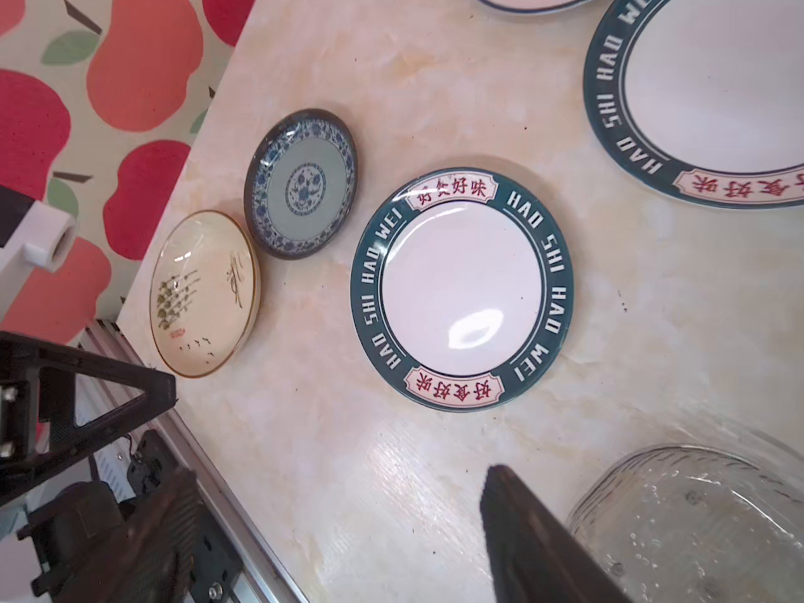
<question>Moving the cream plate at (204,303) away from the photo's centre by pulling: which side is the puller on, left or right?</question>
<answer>left</answer>
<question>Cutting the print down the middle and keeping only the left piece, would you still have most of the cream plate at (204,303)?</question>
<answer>yes</answer>
